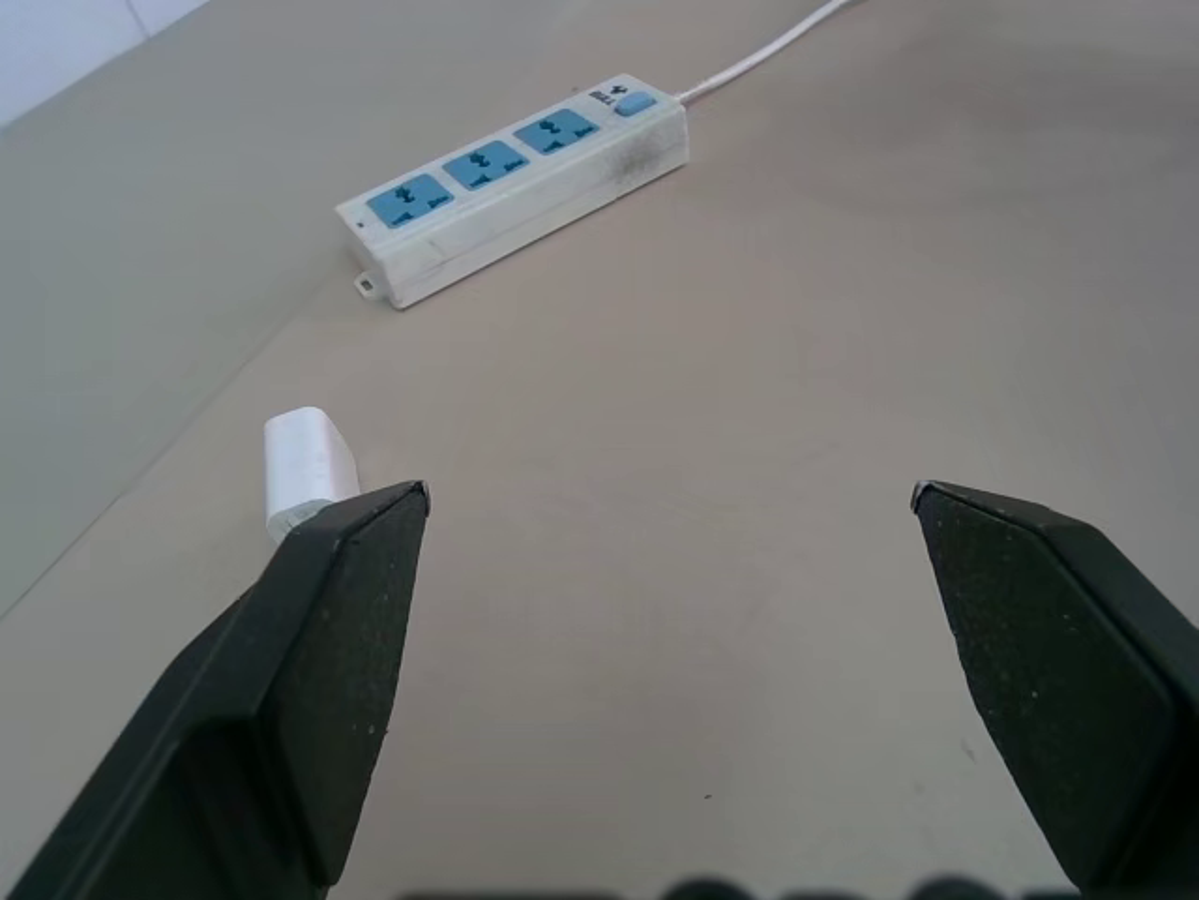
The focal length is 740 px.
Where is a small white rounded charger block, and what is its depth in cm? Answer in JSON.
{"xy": [304, 467], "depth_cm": 24.0}
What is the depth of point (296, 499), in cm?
23.0
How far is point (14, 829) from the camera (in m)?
0.212
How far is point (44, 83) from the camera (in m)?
0.554
